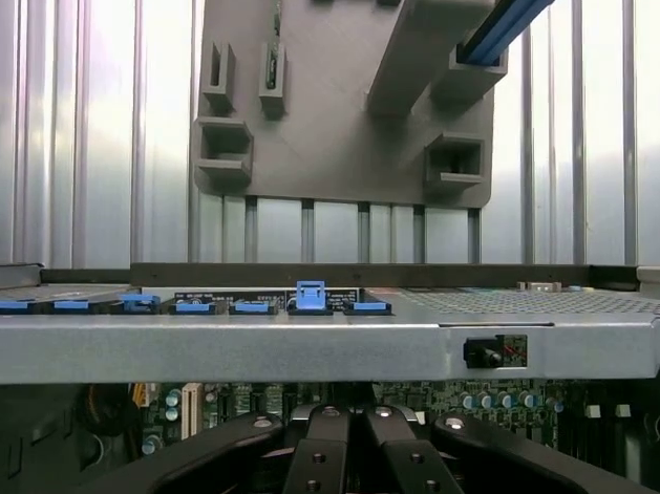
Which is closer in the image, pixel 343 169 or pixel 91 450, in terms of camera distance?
pixel 91 450

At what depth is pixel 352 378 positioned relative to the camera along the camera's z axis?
0.120 m

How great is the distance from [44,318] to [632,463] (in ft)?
1.144

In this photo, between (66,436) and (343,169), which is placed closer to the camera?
(66,436)

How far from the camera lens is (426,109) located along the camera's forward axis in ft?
0.960

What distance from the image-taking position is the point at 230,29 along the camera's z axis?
282 mm

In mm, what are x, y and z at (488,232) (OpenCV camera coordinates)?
(115, -11, 299)

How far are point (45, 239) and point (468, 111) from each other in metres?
0.308

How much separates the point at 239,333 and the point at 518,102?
281 mm

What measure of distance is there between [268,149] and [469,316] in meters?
0.192

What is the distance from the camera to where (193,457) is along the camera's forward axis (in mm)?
84

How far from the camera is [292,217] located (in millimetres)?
291

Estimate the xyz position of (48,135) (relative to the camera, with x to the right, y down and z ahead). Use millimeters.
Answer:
(-195, -77, 283)

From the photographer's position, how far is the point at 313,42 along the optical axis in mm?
289

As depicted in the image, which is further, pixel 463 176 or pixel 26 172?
pixel 26 172

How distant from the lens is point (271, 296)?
271mm

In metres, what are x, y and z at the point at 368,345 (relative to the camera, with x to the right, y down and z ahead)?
(0.011, 0.029, 0.121)

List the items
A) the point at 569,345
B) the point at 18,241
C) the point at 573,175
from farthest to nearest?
the point at 573,175, the point at 18,241, the point at 569,345

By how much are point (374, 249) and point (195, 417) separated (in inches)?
6.32

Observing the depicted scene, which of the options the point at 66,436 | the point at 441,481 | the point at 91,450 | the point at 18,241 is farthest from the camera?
the point at 18,241

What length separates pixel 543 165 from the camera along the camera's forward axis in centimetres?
30.4

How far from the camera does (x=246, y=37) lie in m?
0.283

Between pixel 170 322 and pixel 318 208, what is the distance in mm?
180
